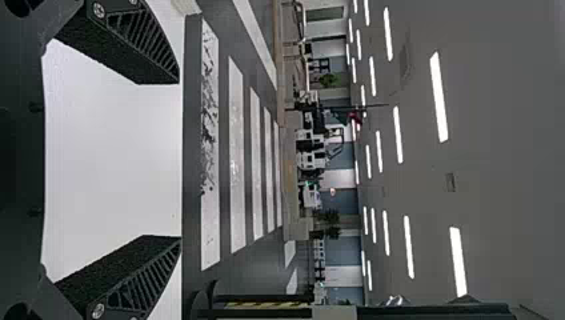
Query: Check whether the point at x=451, y=176 lies at a greater depth than the point at x=380, y=91. (yes/no)
Result: No.
Query: Tell which is farther away: the point at x=516, y=83 or the point at x=461, y=206.
Result: The point at x=461, y=206.
Query: Tell me if the point at x=537, y=262 is nearer to the camera than 1 m. (yes/no)
Result: No.
Query: In this picture, how far from the camera is the point at x=265, y=178?
Result: ~4.96 m.
Query: Give me the range from the camera to the point at x=472, y=155.
Result: ~3.25 m.
